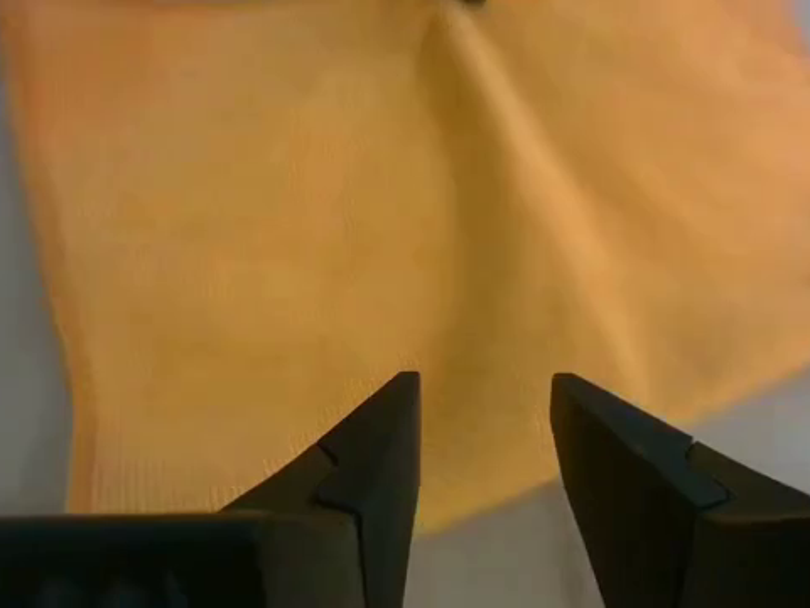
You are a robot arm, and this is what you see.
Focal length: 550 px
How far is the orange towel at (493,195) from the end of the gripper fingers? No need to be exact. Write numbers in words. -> ninety-seven millimetres
